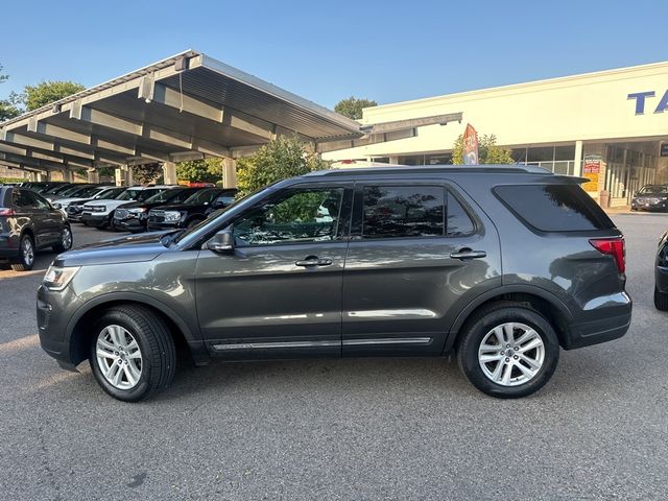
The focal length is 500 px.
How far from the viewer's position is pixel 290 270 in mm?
3787

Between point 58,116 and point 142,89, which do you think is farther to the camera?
point 58,116

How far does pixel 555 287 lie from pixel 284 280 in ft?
6.78

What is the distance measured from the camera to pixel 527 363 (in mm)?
3945

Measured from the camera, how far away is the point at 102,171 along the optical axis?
54.3m

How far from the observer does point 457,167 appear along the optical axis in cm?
412

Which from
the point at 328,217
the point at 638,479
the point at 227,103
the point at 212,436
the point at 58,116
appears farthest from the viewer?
the point at 58,116

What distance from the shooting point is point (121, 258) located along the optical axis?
388 cm

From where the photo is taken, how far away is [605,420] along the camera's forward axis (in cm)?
362

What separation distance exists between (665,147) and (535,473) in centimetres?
3945

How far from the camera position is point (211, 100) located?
18422mm

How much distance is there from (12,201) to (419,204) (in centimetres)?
864

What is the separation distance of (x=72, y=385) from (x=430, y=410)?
299 cm

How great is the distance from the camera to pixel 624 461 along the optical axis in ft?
10.1

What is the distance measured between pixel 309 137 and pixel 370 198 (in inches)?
741

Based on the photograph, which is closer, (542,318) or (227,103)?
(542,318)

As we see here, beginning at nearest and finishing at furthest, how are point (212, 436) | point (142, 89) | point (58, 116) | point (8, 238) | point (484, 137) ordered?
1. point (212, 436)
2. point (8, 238)
3. point (142, 89)
4. point (58, 116)
5. point (484, 137)

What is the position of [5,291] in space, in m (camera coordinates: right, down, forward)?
(-5.16, 0.65, 7.93)

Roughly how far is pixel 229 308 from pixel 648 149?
41.9 meters

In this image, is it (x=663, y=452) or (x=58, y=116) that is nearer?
(x=663, y=452)

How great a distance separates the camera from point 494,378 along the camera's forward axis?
3.95 meters

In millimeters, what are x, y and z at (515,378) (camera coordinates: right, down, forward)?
(1427, 1008, 3977)

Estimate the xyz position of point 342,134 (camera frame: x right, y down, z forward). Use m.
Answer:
(0.36, -4.71, 20.44)
